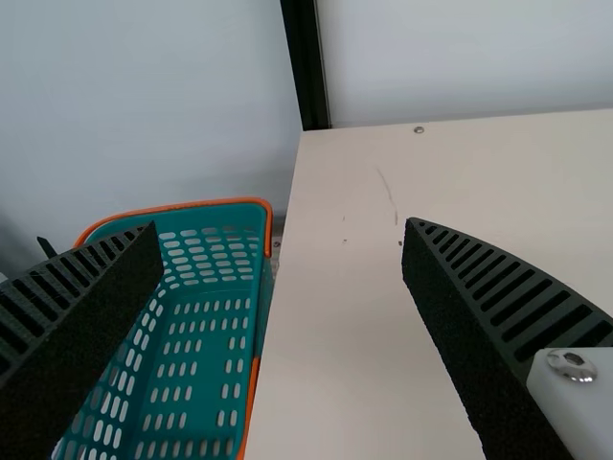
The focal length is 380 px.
The z-distance from the camera to the basket at (x=182, y=207) is 56 centimetres.
The depth of point (x=522, y=416) is 7 centimetres.
The depth at point (x=29, y=220) is 84 centimetres.
